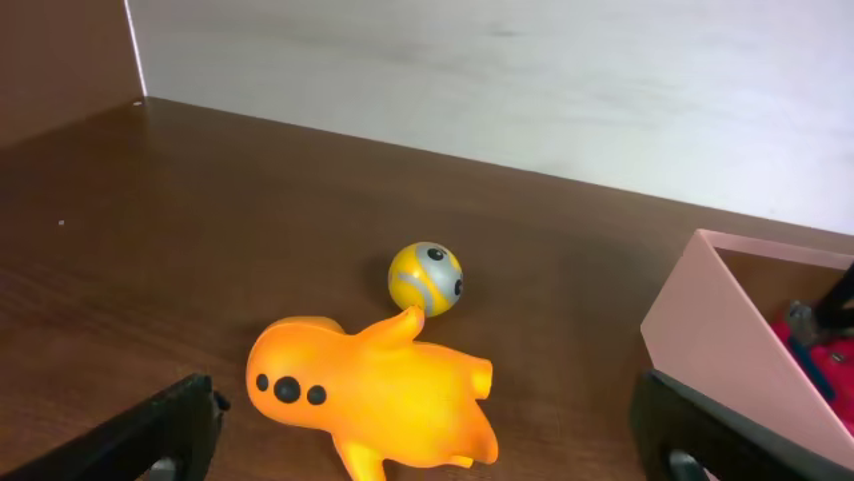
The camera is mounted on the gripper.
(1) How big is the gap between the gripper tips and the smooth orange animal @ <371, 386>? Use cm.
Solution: 12.8 centimetres
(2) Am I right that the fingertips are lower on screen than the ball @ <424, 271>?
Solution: Yes
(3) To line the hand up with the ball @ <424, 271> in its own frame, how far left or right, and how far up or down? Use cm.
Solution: Left 0.3 centimetres, down 8.2 centimetres
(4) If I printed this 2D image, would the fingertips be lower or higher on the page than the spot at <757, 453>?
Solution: Higher
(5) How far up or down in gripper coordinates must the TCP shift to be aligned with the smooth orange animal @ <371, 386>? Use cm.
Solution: Down 8.7 centimetres
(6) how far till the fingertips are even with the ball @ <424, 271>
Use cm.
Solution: 19.5 centimetres
